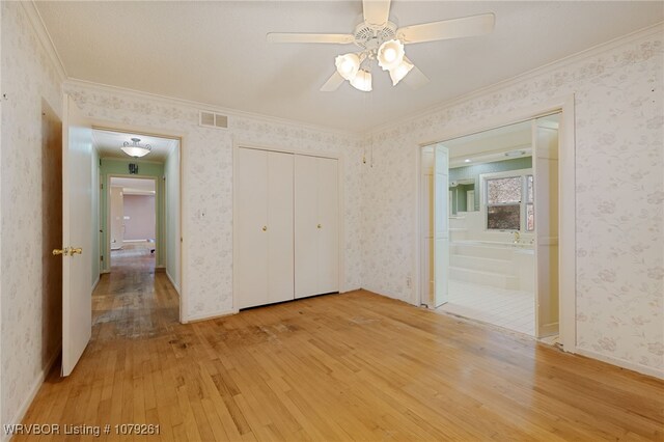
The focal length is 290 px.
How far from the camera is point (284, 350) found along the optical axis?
2.60 metres

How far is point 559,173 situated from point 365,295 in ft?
9.18

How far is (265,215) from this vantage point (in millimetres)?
3873

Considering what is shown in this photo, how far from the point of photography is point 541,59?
2488 millimetres

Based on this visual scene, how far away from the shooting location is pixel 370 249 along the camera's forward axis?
4.57 meters

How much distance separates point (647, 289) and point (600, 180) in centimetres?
87

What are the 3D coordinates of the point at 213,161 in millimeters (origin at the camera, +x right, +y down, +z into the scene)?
(-1411, -709, 3480)

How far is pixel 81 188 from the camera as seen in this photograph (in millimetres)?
2502

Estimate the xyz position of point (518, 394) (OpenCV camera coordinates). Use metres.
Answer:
(1.22, 1.14, 1.91)

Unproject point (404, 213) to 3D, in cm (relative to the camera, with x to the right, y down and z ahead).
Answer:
(99, -11, 401)

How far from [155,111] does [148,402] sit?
9.12ft

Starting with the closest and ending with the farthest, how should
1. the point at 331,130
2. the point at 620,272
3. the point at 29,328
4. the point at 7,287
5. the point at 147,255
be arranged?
the point at 7,287 → the point at 29,328 → the point at 620,272 → the point at 331,130 → the point at 147,255

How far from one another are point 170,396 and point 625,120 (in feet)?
12.4

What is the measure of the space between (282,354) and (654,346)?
2.78 metres

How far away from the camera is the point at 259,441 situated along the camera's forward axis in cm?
153

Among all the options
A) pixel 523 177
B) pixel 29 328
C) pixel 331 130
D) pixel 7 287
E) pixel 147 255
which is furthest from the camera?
pixel 147 255

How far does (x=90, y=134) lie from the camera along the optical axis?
288 centimetres

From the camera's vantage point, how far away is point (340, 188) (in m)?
4.48

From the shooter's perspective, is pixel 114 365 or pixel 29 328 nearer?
pixel 29 328

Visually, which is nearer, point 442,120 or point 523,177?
point 442,120

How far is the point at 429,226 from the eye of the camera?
3.86 m

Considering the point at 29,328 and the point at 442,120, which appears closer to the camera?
the point at 29,328

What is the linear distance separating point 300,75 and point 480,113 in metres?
1.94
